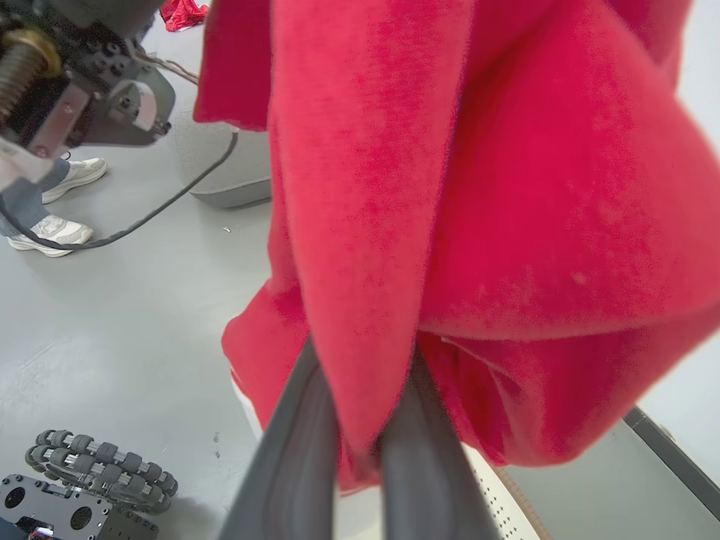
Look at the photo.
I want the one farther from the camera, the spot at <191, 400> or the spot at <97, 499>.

the spot at <191, 400>

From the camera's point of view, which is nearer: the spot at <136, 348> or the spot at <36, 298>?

the spot at <136, 348>

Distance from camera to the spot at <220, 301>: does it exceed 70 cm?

yes

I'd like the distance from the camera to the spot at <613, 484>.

61.8 cm

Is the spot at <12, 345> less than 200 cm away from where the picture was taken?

yes

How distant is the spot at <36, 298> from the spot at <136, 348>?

40.8 cm

